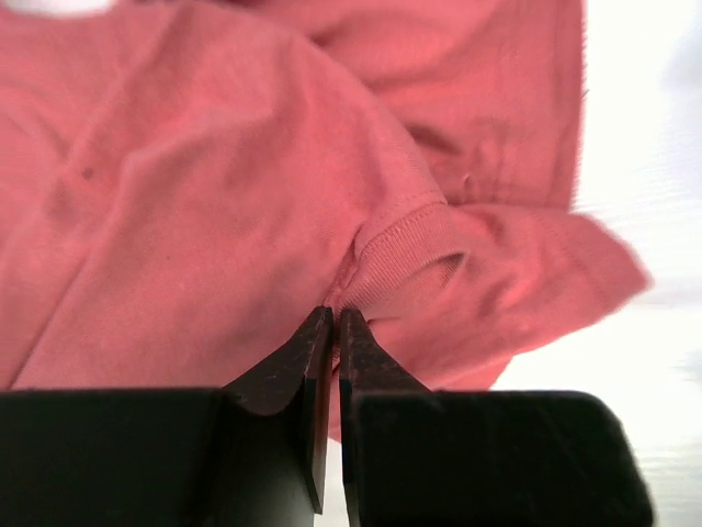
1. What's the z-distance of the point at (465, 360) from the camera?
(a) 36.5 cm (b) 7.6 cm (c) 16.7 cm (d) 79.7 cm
(c)
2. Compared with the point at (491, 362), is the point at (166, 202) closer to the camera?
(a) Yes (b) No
(a)
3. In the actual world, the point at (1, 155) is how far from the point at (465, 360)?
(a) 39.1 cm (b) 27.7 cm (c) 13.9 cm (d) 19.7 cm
(d)
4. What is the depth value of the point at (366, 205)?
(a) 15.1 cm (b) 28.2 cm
(a)
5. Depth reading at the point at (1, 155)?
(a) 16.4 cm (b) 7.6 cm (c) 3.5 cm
(a)
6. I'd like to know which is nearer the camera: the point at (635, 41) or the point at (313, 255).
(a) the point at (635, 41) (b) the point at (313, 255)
(b)
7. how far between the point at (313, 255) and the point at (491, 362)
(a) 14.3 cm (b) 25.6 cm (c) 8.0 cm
(c)
